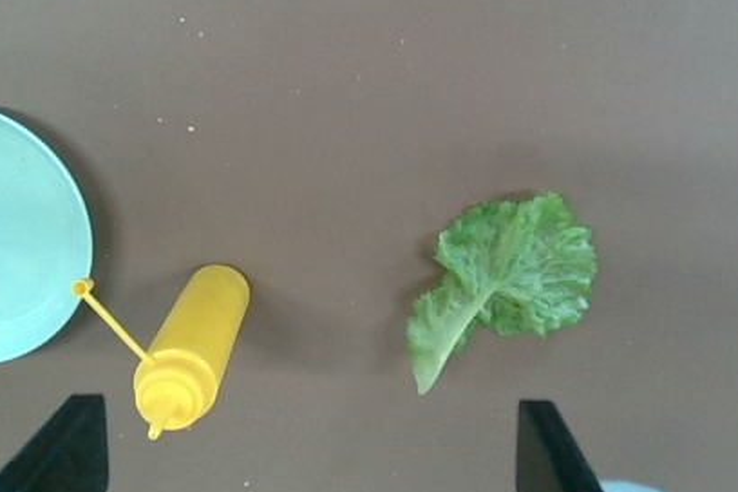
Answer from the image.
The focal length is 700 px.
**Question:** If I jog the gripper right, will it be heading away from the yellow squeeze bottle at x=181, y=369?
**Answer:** yes

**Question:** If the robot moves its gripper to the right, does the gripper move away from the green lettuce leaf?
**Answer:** no

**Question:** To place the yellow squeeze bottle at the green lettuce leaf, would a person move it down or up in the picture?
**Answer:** up

